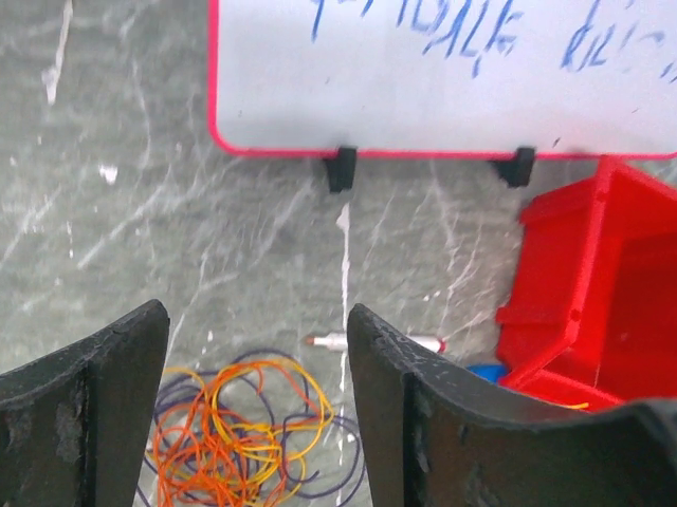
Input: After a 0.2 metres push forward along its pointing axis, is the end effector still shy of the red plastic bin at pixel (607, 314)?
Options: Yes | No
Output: No
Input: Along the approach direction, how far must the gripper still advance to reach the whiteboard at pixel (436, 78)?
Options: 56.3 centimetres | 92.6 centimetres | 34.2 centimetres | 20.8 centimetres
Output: 20.8 centimetres
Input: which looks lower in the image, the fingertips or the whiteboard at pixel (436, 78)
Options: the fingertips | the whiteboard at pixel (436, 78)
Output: the fingertips
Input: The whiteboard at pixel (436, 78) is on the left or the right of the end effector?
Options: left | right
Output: right
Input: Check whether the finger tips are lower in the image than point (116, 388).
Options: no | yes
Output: no
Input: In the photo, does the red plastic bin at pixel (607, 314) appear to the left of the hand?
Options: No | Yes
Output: No
